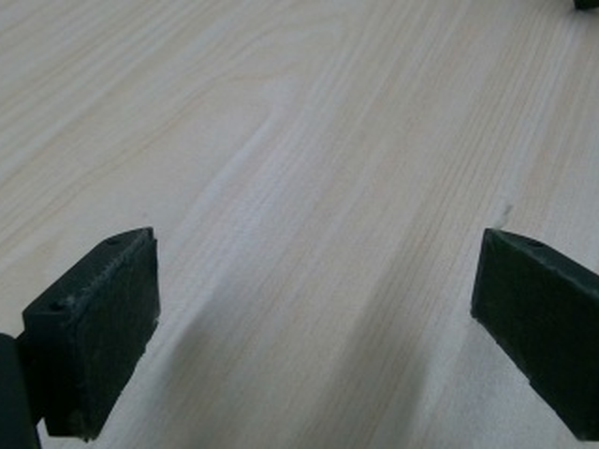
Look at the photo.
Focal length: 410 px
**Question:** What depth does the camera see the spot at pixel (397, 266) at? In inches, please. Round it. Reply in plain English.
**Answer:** The distance from the camera to the spot at pixel (397, 266) is 5 in.

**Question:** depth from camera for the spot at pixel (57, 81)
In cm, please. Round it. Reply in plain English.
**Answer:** From the viewpoint of this photo, the spot at pixel (57, 81) is 16 cm away.

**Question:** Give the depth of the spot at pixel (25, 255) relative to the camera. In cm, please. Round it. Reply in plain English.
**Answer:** Along the camera's viewing axis, the spot at pixel (25, 255) is 12 cm out.

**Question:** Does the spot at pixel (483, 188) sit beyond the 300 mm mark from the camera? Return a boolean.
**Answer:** False

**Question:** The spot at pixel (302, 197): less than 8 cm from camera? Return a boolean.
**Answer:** False

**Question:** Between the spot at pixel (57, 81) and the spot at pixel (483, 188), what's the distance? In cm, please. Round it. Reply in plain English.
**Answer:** The spot at pixel (57, 81) and the spot at pixel (483, 188) sit about 17 cm from each other.

